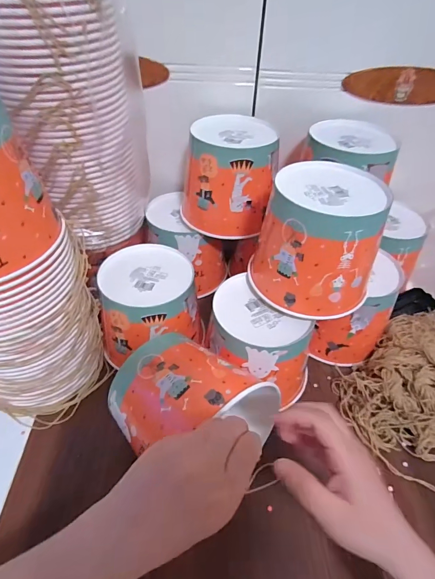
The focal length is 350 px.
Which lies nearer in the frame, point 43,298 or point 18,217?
point 18,217

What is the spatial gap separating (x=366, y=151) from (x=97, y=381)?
517 mm

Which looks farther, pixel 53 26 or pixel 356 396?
pixel 356 396

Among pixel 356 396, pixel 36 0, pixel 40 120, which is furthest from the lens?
pixel 356 396

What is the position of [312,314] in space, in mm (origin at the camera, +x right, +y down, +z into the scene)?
(118, 31, 431)

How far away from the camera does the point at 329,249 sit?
0.373 meters

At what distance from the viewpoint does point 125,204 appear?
50.9cm

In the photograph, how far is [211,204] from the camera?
1.706 feet

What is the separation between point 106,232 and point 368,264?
1.177ft

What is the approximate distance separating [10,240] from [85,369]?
0.227m

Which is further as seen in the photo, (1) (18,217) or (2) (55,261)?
(2) (55,261)

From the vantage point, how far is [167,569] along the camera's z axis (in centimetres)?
47.6

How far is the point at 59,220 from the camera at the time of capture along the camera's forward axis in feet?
1.316

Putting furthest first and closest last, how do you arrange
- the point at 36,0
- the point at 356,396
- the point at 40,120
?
the point at 356,396 → the point at 40,120 → the point at 36,0

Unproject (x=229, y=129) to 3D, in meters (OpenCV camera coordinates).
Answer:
(0.017, -0.243, 0.528)

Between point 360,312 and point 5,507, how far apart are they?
0.497 m

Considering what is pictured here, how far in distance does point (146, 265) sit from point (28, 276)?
17.8 cm

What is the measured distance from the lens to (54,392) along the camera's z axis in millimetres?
468

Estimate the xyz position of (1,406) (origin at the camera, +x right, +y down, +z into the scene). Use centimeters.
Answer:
(-29.4, 16.0, 47.6)

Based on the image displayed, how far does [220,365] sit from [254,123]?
0.383 meters

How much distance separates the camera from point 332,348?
53.2cm

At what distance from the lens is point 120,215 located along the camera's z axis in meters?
0.514

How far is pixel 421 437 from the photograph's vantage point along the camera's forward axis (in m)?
0.457
